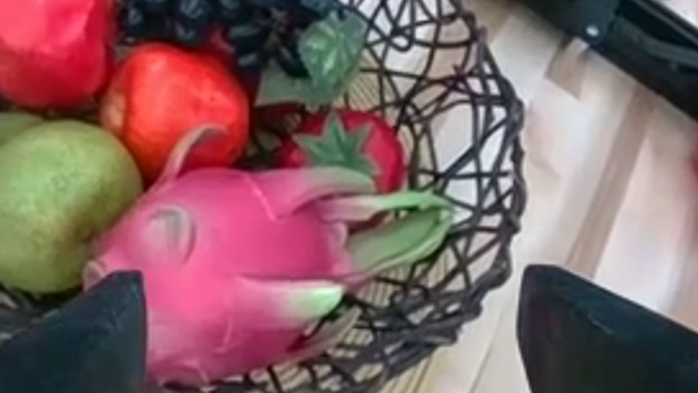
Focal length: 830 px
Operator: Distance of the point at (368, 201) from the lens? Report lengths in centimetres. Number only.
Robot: 39.9
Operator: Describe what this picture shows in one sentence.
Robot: A dark woven basket holds a pink dragon fruit, dark grapes, and red and green fruit, with two dark gripper fingers at the bottom of the view.
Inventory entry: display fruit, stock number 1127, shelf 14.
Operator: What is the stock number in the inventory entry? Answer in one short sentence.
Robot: The stock number is 1127.
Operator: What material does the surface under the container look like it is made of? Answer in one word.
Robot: Wood
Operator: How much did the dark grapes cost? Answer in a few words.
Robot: Can't tell from the photo.
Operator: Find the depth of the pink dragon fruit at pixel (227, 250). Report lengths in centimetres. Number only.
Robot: 31.9
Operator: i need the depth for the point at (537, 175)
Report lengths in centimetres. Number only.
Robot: 57.0
